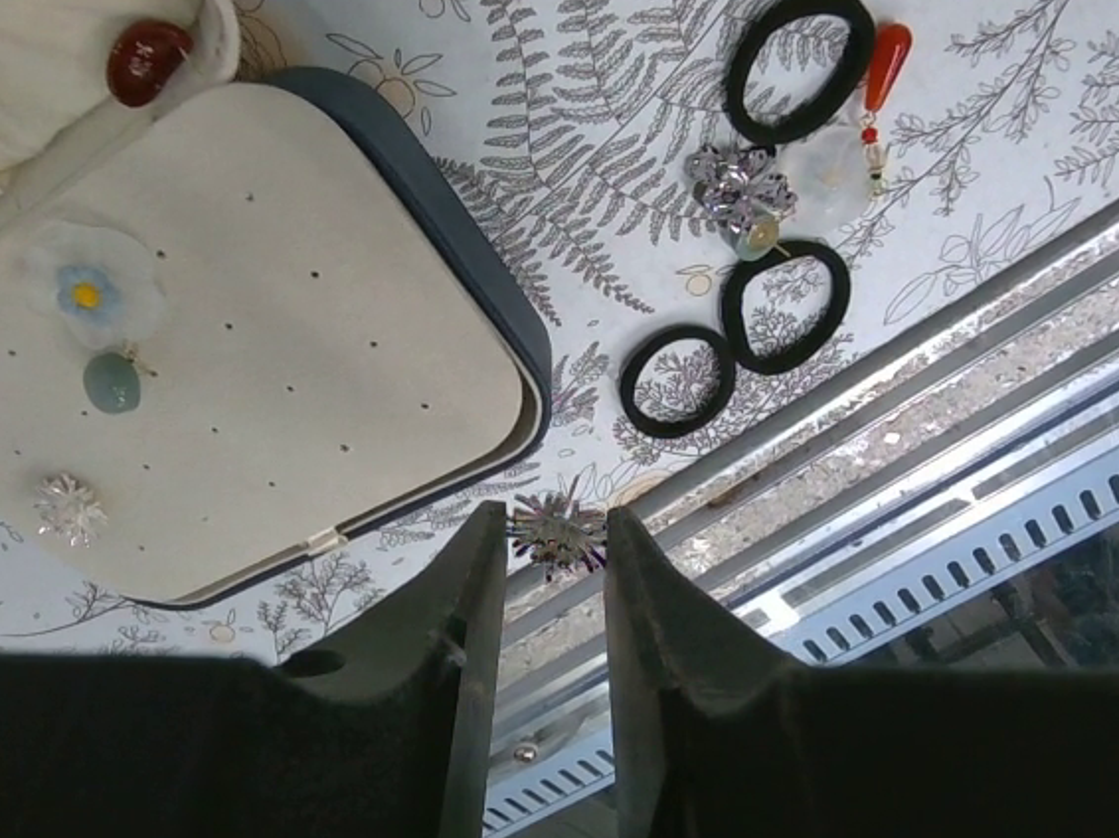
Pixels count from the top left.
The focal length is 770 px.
Prompt: Relative to the camera, what is the 3D location of the grey-blue bead? Give three values in metres along the axes x right, y down, z forward.
Response: (-0.114, -0.011, 0.191)

Prompt: pos of the sparkly flower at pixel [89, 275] relative to cam, x right, y down, z forward, in metres
Response: (-0.110, -0.034, 0.176)

Prompt: Tell me the coordinates of the red drop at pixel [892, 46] in the camera's frame of reference, where the axes are x right, y down, z forward, in metres.
Response: (0.082, -0.095, 0.192)

